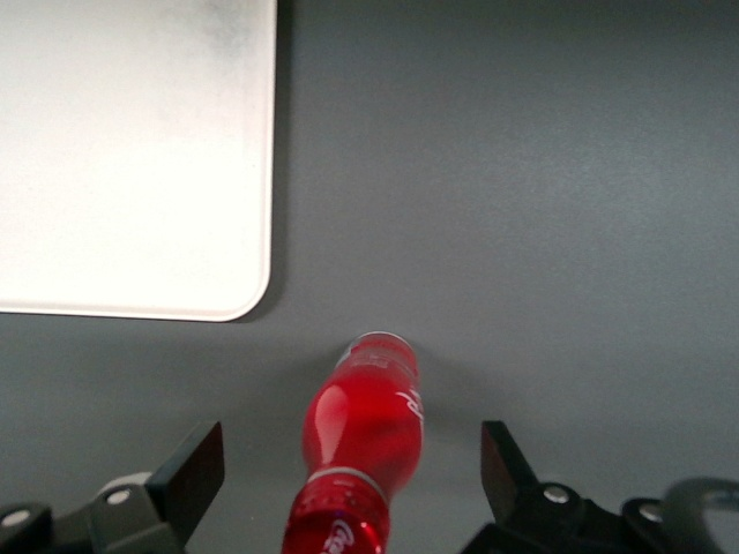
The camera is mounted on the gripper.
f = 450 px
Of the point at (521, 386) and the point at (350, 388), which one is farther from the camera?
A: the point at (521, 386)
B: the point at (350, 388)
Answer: A
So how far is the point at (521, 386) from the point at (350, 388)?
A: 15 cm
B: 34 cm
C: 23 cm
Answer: A
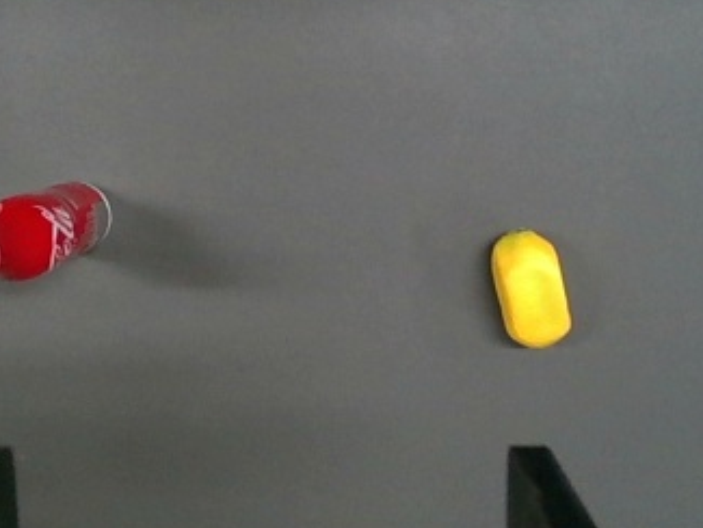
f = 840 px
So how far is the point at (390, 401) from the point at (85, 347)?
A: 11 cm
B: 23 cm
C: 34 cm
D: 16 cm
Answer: B
